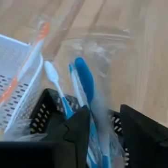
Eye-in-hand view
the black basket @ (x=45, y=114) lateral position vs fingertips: 76 mm to the left
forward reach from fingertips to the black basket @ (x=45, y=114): 93 mm
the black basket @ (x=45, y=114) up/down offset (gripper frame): 62 mm down
